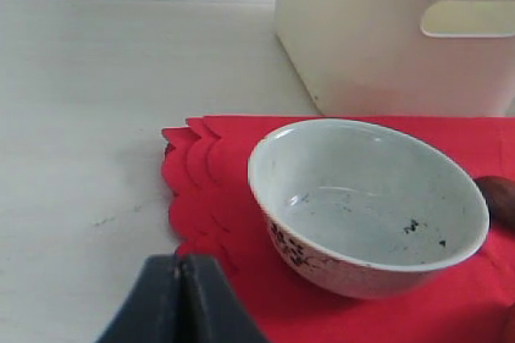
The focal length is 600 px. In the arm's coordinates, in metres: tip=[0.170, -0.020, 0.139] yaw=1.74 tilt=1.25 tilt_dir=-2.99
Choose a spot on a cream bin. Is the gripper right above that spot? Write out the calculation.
Cream bin: at (414, 44)
Going straight down, the gripper lands: below the picture
Offset right in the picture ≈ 0.163 m
Offset up in the picture ≈ 0.287 m
Picture right, in the arm's axes = (cos(yaw), sin(yaw)) = (cos(1.74), sin(1.74)) = (-0.168, 0.986)
Picture up, in the arm's axes = (-sin(yaw), cos(yaw)) = (-0.986, -0.168)
Move = offset right × picture right + offset up × picture up = 0.163 × (-0.168, 0.986) + 0.287 × (-0.986, -0.168) = (-0.310, 0.113) m
New position = tip + move = (0.170, -0.020) + (-0.310, 0.113) = (-0.140, 0.093) m
Length of the move = √((-0.310)² + 0.113²) = 0.330 m
Lined up (within 0.02 m)? 0.330 ≥ 0.02, so no
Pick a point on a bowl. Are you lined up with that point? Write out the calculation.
Bowl: at (365, 203)
Going straight down, the gripper lands: below the picture
Offset right in the picture ≈ 0.120 m
Offset up in the picture ≈ 0.192 m
Picture right, in the arm's axes = (cos(yaw), sin(yaw)) = (cos(1.74), sin(1.74)) = (-0.168, 0.986)
Picture up, in the arm's axes = (-sin(yaw), cos(yaw)) = (-0.986, -0.168)
Move = offset right × picture right + offset up × picture up = 0.120 × (-0.168, 0.986) + 0.192 × (-0.986, -0.168) = (-0.209, 0.086) m
New position = tip + move = (0.170, -0.020) + (-0.209, 0.086) = (-0.039, 0.066) m
Length of the move = √((-0.209)² + 0.086²) = 0.226 m
Lined up (within 0.02 m)? 0.226 ≥ 0.02, so no
